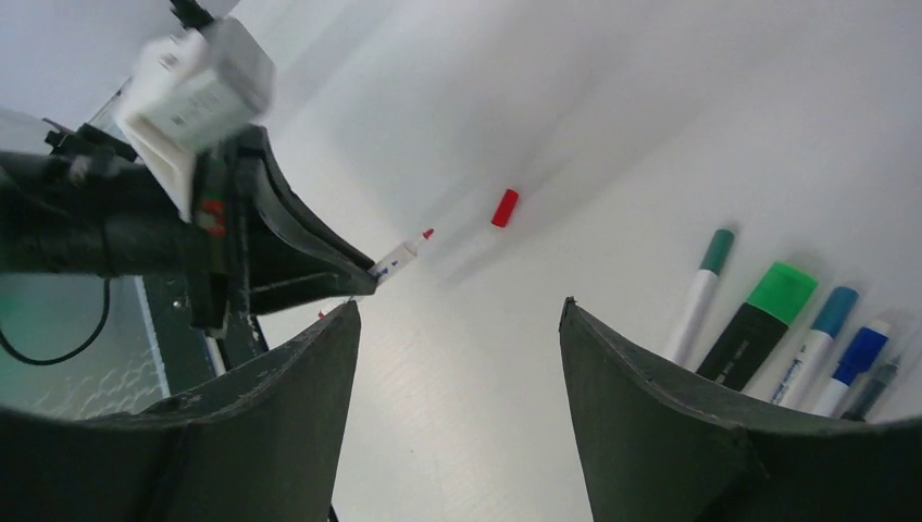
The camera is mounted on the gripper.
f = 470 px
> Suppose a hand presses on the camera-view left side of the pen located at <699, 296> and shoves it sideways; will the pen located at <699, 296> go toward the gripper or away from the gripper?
away from the gripper
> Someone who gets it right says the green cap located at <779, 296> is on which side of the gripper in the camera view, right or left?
right
